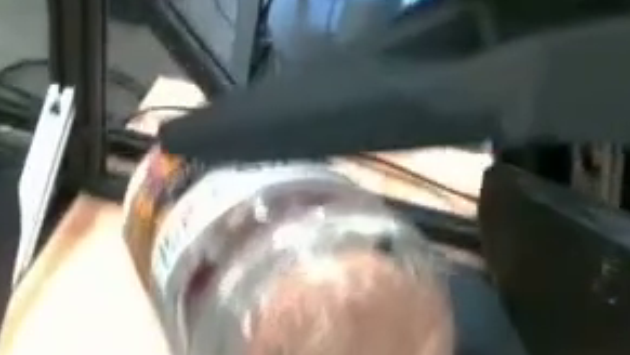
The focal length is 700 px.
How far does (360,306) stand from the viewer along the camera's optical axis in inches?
3.54

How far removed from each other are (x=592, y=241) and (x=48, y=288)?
1.568 ft

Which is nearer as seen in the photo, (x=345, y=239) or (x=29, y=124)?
(x=345, y=239)

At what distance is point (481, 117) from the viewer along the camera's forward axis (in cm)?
11.3

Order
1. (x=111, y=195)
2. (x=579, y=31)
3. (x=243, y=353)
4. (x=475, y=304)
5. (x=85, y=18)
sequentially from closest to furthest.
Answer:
(x=243, y=353), (x=579, y=31), (x=475, y=304), (x=85, y=18), (x=111, y=195)

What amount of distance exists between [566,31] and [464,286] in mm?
70

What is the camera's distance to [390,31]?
5.26 inches

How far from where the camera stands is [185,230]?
100mm

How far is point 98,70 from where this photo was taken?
1.668ft

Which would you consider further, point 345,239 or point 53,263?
point 53,263

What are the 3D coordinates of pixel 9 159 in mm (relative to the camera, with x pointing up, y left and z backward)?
(14, 265, -585)

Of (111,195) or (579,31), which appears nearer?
(579,31)

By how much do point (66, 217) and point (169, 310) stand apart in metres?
0.50

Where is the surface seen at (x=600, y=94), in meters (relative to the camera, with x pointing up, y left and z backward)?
(0.013, -0.041, -0.111)

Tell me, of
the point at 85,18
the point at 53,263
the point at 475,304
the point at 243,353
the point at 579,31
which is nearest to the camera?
the point at 243,353

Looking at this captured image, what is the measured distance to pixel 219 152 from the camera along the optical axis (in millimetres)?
112

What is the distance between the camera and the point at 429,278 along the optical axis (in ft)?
0.33

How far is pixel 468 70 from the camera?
111 millimetres

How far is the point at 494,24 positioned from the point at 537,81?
2.7cm

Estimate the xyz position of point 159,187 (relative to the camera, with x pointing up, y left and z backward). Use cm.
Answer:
(-0.2, 2.5, -11.2)

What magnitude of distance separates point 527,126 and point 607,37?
1.7cm

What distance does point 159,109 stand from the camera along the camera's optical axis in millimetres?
675

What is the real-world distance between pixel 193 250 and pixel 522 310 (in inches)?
1.80
